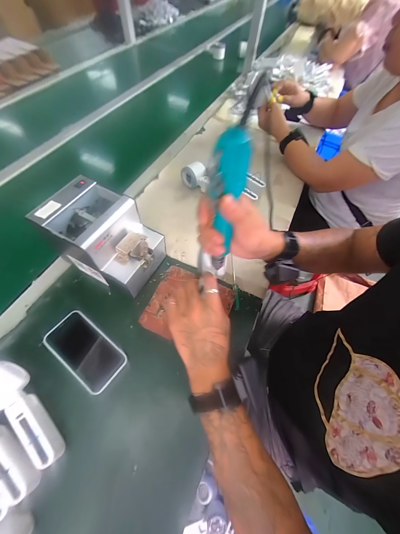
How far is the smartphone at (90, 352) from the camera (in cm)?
36.6
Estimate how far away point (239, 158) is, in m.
0.236
